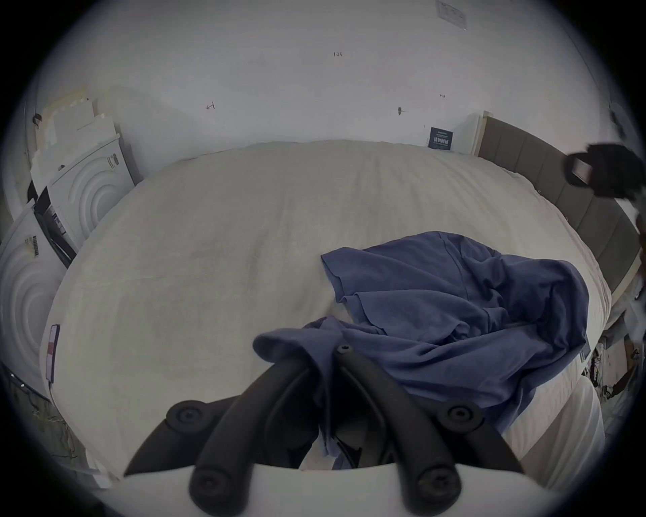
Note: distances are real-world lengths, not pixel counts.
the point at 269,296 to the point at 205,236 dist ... 18.5 cm
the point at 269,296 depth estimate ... 21.9 cm
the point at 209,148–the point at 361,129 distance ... 82.0 cm
